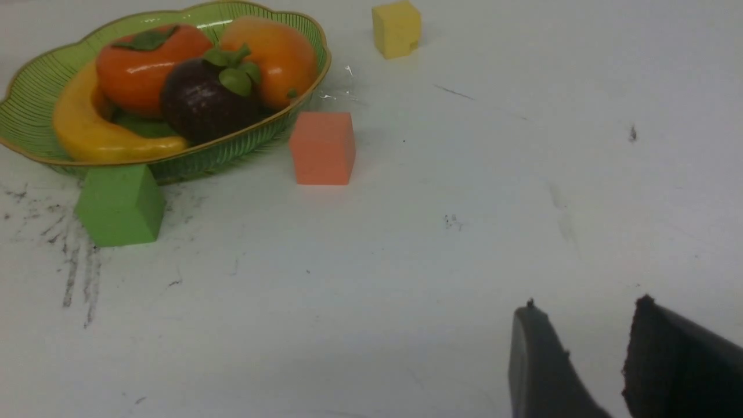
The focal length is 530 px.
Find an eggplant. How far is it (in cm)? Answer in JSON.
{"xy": [210, 102], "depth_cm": 36.5}
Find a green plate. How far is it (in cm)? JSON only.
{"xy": [44, 74], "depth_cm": 42.8}
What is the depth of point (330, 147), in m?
0.347
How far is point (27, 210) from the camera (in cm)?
36.8
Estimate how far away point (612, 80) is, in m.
0.455
